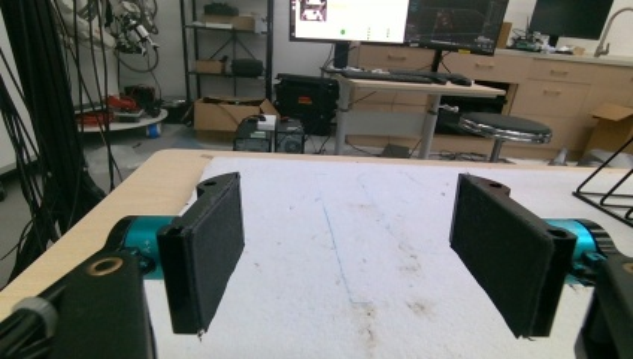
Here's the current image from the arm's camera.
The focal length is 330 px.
So how much further back is the spot at pixel column 582, row 53 than the spot at pixel column 588, row 196, then, in centimetres? Use a full sentence. The distance from the camera to the spot at pixel column 582, row 53 exceeds that to the spot at pixel column 588, row 196 by 240 cm.
Is it the case that the spot at pixel column 378, row 269 lies farther from the camera than the spot at pixel column 321, row 142? (Y/N) N
What is the true 3D distance from the spot at pixel column 539, row 328 to the spot at pixel column 70, row 29, in centimetres? Use a full sentence. The spot at pixel column 70, row 29 lies at a distance from the spot at pixel column 539, row 328 of about 280 cm.
Distance from the spot at pixel column 378, row 269 to the spot at pixel column 588, row 196, in centimetres? Use a full sentence. The distance of the spot at pixel column 588, row 196 from the spot at pixel column 378, row 269 is about 33 cm.
